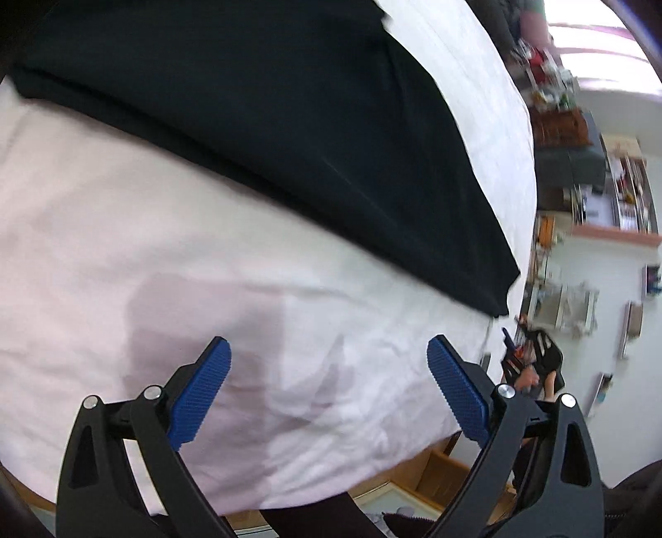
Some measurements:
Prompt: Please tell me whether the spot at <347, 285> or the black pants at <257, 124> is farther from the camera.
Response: spot at <347, 285>

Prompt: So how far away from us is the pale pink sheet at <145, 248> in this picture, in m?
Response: 0.115

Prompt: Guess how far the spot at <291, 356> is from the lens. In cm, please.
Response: 18.4

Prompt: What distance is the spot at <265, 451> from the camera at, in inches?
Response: 7.0

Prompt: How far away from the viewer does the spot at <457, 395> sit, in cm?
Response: 7.9

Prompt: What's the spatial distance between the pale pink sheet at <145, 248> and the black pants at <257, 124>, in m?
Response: 0.099

